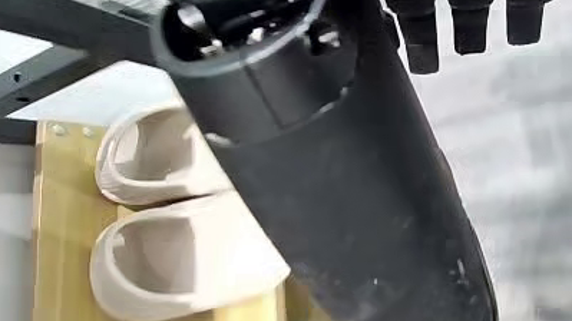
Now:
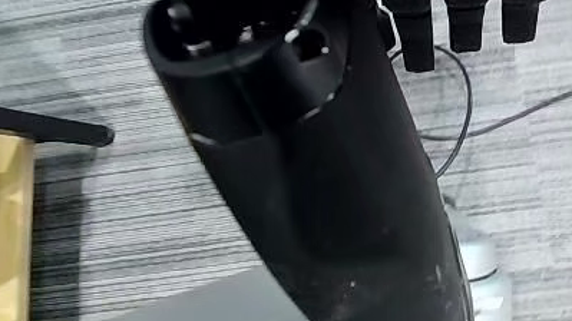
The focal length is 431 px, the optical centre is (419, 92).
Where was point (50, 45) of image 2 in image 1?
hidden
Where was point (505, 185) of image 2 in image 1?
out of view
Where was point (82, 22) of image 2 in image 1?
hidden
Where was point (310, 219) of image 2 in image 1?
on the gripper
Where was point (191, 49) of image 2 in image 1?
on the gripper
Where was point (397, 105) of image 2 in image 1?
on the gripper
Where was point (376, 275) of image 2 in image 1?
on the gripper
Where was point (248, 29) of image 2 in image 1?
on the gripper
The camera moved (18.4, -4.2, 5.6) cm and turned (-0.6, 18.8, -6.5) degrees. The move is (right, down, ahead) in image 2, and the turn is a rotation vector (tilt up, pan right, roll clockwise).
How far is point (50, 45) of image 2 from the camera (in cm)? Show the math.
Same point in image 1: hidden, so can't triangulate
Depth ≈ 67.1 cm
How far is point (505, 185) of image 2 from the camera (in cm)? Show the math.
Same point in image 1: out of view, so can't triangulate
Depth ≈ 55.2 cm
